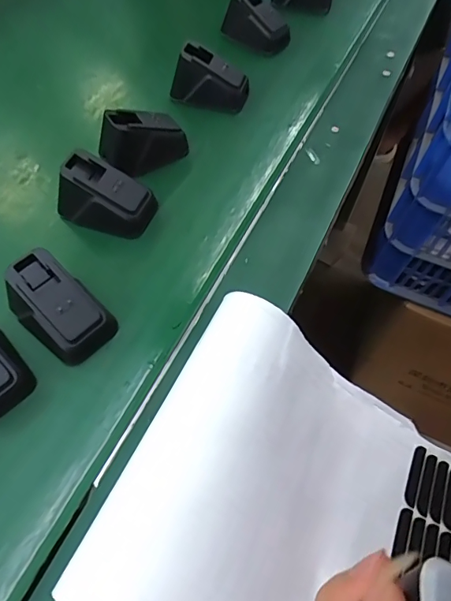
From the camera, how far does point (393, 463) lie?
0.269 metres

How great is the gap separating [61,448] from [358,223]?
107.1 cm

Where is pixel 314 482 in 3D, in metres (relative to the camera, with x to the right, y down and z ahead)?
(0.047, 0.097, 0.237)

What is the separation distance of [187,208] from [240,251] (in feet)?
0.189

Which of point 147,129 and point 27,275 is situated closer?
point 27,275

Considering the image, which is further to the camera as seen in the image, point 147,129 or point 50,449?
point 147,129

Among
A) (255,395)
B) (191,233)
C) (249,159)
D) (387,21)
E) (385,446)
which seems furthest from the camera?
(387,21)

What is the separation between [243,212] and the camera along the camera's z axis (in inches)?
13.80

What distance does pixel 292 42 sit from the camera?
0.480 metres

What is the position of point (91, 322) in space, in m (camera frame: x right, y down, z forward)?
(-0.082, 0.013, 0.271)

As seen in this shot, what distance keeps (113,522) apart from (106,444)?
0.201ft

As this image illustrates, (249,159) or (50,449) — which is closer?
(50,449)

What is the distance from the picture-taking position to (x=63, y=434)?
256 mm

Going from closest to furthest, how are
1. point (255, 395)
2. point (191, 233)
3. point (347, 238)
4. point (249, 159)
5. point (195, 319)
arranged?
point (255, 395)
point (195, 319)
point (191, 233)
point (249, 159)
point (347, 238)

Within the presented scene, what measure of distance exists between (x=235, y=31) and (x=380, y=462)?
0.438 m

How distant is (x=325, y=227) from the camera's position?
346 mm

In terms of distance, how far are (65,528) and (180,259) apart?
18.3 cm

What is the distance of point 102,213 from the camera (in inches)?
12.69

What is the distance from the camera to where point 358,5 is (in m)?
0.544

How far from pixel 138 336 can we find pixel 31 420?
0.079 metres

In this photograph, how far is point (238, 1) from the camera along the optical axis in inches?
17.86

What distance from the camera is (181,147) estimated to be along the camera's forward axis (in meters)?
0.380

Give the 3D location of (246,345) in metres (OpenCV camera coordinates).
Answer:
(0.011, 0.024, 0.239)
